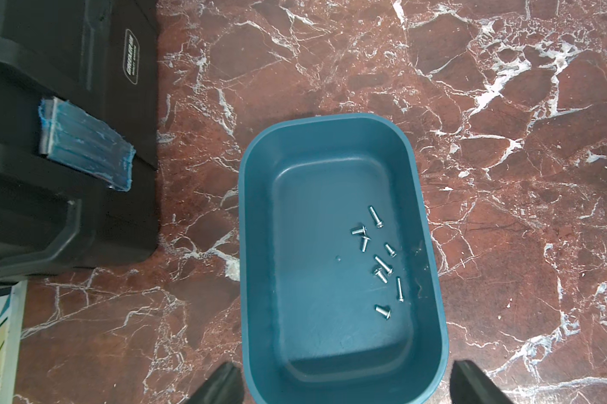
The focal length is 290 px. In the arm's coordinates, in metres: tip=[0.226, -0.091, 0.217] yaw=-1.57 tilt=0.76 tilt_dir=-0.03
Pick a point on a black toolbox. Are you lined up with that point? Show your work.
Black toolbox: pixel (23, 109)
Going straight down, the gripper lands at: (338, 325)
Error right in the image ≈ -0.214 m
Error up in the image ≈ 0.137 m
Image right, in the arm's axes = (cos(yaw), sin(yaw)) = (cos(-1.57), sin(-1.57)) = (0.001, -1.000)
Image up, in the arm's axes = (-sin(yaw), cos(yaw)) = (1.000, 0.001)
Move = error right × image right + error up × image up = -0.214 × (0.001, -1.000) + 0.137 × (1.000, 0.001) = (0.137, 0.214) m
New position = tip + move = (0.226, -0.091) + (0.137, 0.214) = (0.363, 0.123) m
Length of the move = √(0.137² + 0.214²) = 0.254 m
Lined up (within 0.02 m)? 0.254 ≥ 0.02, so no
